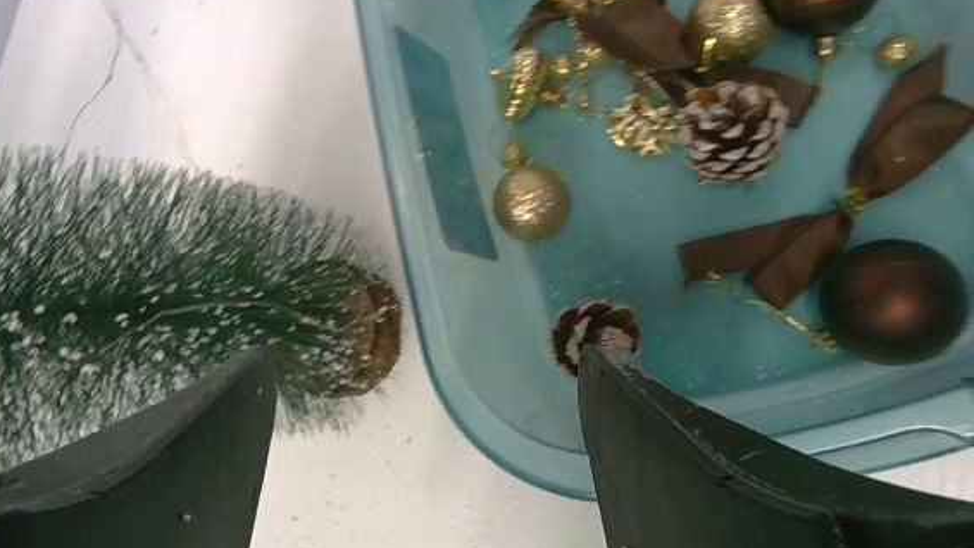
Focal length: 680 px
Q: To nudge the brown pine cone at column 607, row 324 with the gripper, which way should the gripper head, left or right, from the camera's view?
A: Right.
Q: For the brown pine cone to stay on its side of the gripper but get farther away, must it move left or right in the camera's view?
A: Right.
